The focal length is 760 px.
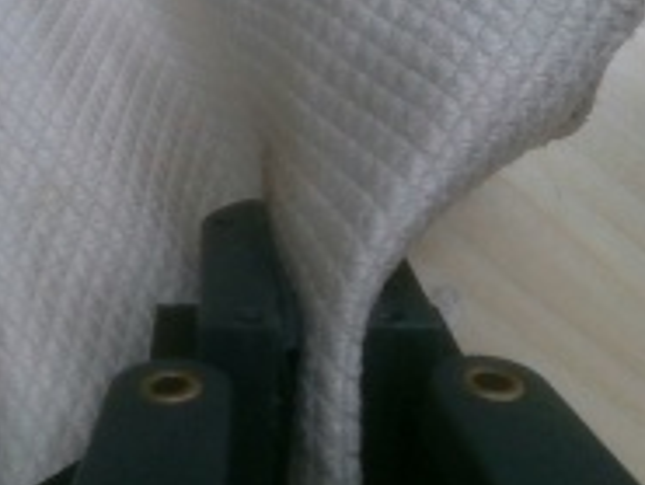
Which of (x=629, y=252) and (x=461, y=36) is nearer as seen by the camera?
(x=461, y=36)

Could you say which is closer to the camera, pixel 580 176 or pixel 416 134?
pixel 416 134

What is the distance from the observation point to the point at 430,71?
0.08m

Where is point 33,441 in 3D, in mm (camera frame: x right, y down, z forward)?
(-32, 22, 81)

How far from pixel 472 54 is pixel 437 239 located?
2.81 inches

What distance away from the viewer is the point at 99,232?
0.09 meters

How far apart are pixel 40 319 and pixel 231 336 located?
0.03 m

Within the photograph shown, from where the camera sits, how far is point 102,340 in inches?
3.46

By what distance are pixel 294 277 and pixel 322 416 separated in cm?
1.6

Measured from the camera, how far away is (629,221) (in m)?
0.16

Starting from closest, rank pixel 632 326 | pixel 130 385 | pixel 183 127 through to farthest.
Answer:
pixel 130 385 < pixel 183 127 < pixel 632 326

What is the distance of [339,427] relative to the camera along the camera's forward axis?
79 mm

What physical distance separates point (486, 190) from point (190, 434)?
10.8 cm

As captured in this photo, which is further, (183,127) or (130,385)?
(183,127)

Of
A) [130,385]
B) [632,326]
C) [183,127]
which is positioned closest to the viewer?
[130,385]

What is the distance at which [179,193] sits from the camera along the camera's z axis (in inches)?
3.91

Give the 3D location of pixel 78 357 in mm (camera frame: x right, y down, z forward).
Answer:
(-28, 13, 85)

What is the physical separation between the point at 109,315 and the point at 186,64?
0.04 m

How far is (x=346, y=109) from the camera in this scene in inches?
3.36

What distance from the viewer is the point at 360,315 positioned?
0.08 meters

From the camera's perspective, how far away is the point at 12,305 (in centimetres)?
8.4

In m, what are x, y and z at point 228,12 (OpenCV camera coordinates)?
(-0.012, -0.030, 0.097)
